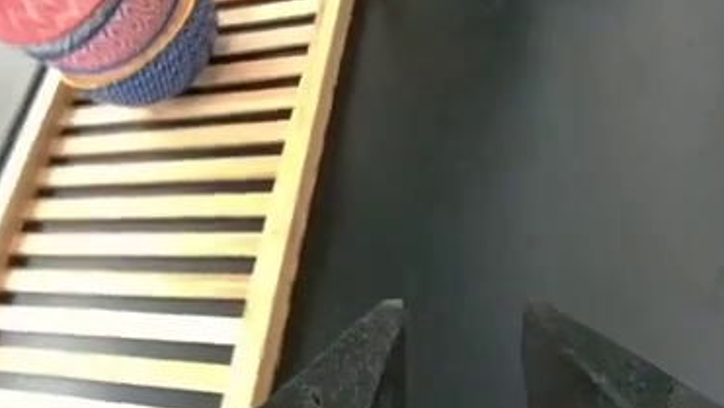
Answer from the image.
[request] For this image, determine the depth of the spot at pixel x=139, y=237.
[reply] 42.9 centimeters.
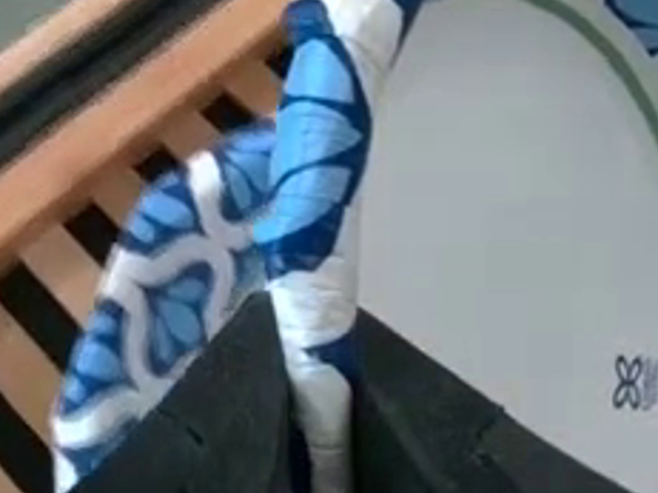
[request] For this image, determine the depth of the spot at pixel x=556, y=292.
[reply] 15.0 centimeters.
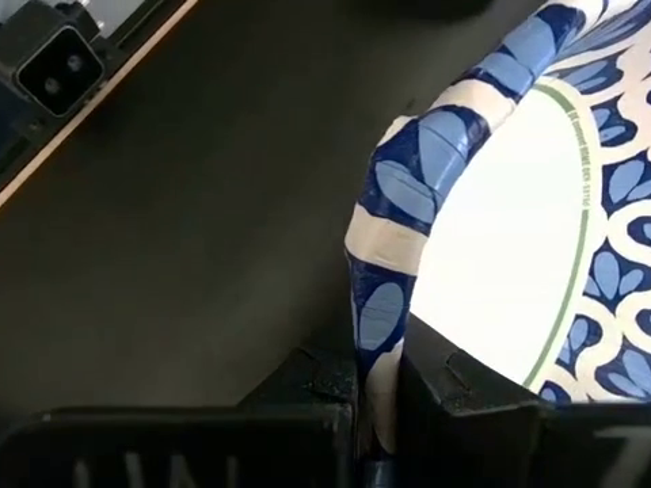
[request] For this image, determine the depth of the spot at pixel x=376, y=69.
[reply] 30.2 centimeters.
